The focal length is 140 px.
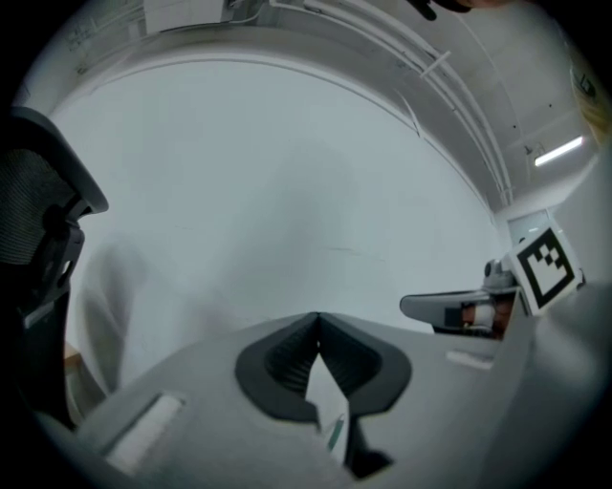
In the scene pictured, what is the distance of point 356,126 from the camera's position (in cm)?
50.5

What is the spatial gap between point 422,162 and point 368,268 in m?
0.763

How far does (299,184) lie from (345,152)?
0.233 m

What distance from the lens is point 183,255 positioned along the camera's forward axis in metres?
0.235

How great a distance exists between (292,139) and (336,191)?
8.30 inches

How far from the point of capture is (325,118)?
0.454 metres

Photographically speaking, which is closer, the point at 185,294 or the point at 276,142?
the point at 185,294

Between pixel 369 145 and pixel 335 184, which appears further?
pixel 369 145

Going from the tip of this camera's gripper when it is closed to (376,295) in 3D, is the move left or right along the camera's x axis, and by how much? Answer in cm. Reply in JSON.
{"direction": "right", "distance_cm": 16.5}

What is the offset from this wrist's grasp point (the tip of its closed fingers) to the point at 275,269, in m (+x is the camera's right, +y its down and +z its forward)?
(-0.086, 0.004, 0.185)

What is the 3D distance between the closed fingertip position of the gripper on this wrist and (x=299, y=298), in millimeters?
204

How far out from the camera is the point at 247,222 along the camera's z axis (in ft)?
0.966

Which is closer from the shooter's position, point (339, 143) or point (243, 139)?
point (243, 139)

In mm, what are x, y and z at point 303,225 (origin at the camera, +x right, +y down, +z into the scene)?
(-22, -39, 336)

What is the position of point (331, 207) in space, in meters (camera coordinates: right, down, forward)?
(0.048, -0.092, 0.372)

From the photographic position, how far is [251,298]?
10.50 inches

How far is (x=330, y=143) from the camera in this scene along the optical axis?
16.81 inches

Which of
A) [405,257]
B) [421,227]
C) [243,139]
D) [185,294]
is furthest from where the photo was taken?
[421,227]

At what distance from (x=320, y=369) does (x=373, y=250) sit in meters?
0.335

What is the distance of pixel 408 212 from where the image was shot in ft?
1.600

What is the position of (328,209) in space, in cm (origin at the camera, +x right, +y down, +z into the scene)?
(4.0, -8.5, 36.8)

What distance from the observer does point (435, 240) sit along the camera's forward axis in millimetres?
526

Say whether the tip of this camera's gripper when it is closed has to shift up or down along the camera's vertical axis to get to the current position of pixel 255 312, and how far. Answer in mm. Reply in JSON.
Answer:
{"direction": "down", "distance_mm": 89}

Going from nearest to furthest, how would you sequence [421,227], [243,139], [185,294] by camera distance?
[185,294] < [243,139] < [421,227]

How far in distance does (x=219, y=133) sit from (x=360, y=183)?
1.480ft

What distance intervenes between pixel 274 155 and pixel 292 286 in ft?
1.116

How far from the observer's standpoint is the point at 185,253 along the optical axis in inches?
9.35
